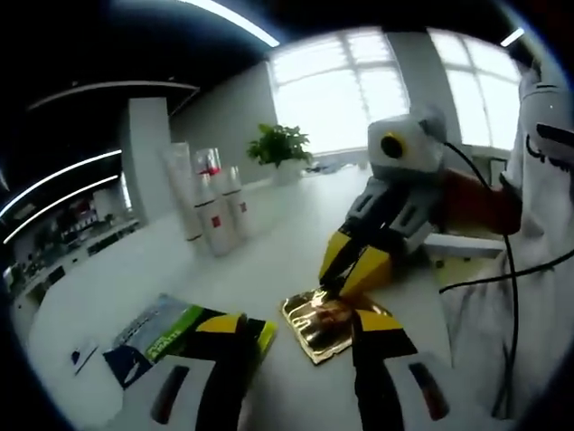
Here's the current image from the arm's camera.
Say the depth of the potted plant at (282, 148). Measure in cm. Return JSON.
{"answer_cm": 98.0}
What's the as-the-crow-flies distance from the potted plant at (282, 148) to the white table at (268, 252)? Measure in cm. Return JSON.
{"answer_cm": 83.5}
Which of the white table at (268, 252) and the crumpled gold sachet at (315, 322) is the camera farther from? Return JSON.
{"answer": "white table"}
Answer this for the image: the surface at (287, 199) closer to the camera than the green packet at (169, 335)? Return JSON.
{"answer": false}
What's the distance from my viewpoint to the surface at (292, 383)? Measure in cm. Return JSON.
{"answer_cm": 7.6}
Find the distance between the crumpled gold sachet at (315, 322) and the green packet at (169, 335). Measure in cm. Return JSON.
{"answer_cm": 12.4}
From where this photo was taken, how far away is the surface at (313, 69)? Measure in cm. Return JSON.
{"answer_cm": 202.2}
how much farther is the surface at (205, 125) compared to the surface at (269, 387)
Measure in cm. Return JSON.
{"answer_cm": 273.0}
